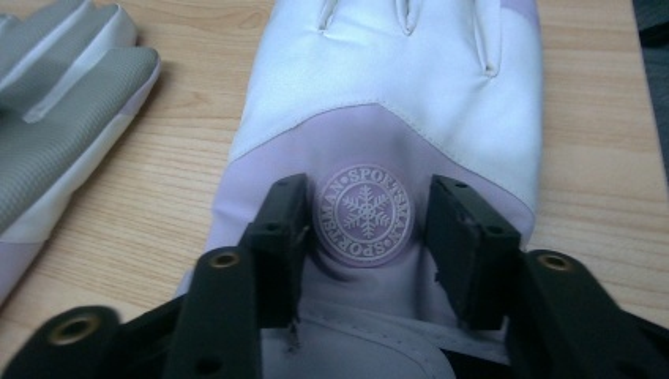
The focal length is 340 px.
Question: If a flash went off at the camera, which object would its light reach first, the glove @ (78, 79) or the round snowflake logo?
Answer: the round snowflake logo

Question: Someone behind the camera is looking at the round snowflake logo. Which way should they turn their head to see the glove, right or left?
Answer: left

Question: If paint floods the photo upward from the bottom, does the round snowflake logo stay clear of it longer than the glove?
Answer: no

Question: Which way would a fan aimed from the glove at the round snowflake logo push the air, right or left as seen by the camera?
Answer: right

Question: If someone denied that the round snowflake logo is nearer the camera than the glove, would they be right or wrong?
Answer: wrong

